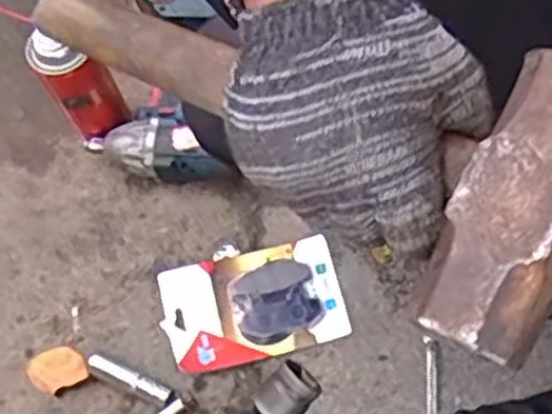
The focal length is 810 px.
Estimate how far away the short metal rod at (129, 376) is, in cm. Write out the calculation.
Opposite edges: (87, 359), (168, 398)
Real size ≈ 8.1 cm
Apparent size = sqrt((168 - 87)^2 + (398 - 359)^2) = 90 px
Distance from the camera = focal length * real size / apparent size = 810 * 8.1 / 90 = 72.9 cm
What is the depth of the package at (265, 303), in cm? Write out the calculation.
Opposite edges: (159, 325), (339, 280)
Real size ≈ 17.7 cm
Apparent size = sqrt((339 - 159)^2 + (325 - 280)^2) = 186 px
Distance from the camera = focal length * real size / apparent size = 810 * 17.7 / 186 = 77.1 cm
